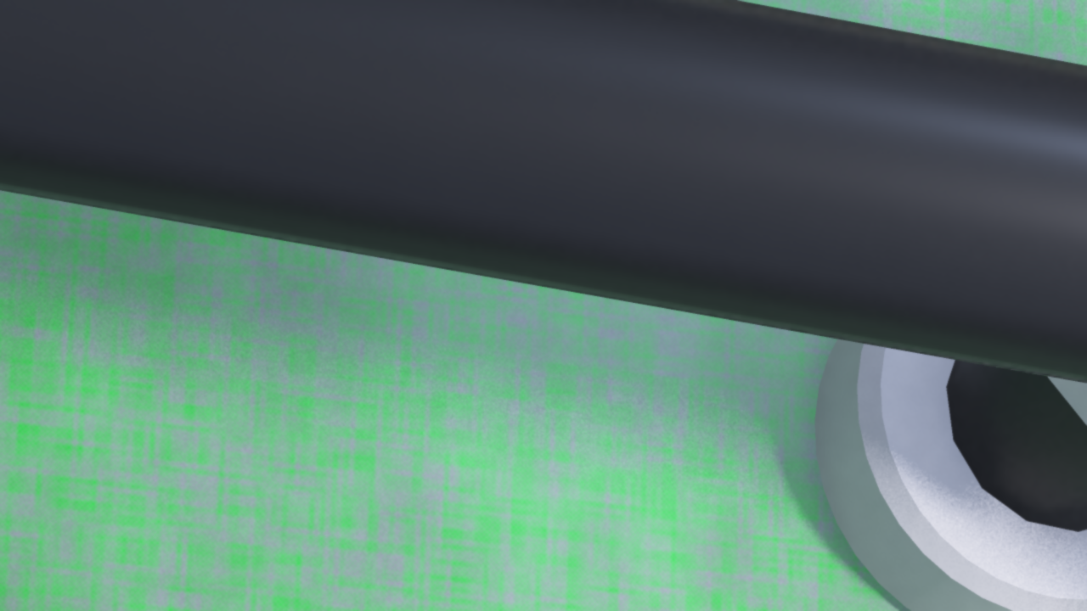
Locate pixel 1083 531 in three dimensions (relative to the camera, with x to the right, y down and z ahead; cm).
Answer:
(11.9, 5.0, 95.3)

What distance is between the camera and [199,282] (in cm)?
94.8

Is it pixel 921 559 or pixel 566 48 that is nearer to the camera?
pixel 566 48

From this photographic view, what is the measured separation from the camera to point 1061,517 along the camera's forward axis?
3.098 ft

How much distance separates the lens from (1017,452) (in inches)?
36.55

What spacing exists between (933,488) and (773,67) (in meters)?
0.23

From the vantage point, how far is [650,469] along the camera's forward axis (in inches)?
38.01

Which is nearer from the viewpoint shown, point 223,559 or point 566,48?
point 566,48

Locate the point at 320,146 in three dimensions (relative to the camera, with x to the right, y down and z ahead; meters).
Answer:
(-0.037, -0.027, 0.720)

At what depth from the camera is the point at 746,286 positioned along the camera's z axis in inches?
29.07

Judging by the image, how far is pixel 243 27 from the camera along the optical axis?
2.352 feet

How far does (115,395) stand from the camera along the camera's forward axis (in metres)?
0.93

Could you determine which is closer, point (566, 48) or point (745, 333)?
point (566, 48)

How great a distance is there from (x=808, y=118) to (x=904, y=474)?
0.23 meters

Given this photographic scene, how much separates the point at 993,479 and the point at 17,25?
1.010ft

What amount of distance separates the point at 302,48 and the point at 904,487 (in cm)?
26.9

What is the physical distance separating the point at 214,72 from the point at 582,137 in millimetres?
63

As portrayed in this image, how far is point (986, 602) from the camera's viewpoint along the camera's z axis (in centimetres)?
94.7

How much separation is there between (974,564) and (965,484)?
18 mm

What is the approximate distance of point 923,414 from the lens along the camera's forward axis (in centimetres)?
95.0

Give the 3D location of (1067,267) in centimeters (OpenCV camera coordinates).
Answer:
(8.9, -0.6, 73.5)
